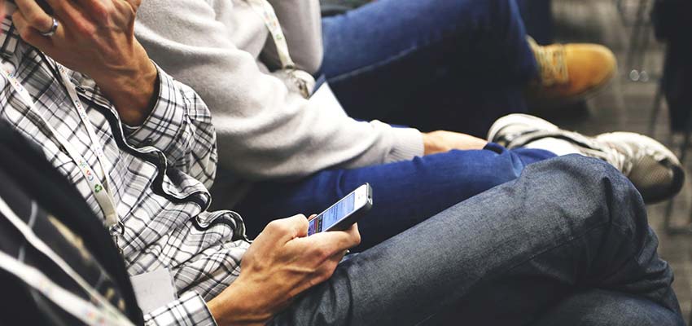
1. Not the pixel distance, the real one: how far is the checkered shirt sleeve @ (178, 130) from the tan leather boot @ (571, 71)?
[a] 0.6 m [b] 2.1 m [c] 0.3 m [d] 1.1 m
[d] 1.1 m
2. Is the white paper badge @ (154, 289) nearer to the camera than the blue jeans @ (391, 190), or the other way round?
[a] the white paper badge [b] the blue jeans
[a] the white paper badge
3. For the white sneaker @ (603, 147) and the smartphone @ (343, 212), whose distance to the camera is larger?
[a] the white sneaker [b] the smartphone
[a] the white sneaker
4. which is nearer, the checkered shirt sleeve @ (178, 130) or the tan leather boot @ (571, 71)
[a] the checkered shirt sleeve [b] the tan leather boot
[a] the checkered shirt sleeve
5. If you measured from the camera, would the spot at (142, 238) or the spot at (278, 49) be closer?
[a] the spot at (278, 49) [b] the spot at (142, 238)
[b] the spot at (142, 238)
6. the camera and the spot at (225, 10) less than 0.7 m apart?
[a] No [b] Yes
[a] No
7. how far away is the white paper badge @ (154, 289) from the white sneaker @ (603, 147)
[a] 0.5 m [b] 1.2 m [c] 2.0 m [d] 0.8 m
[d] 0.8 m
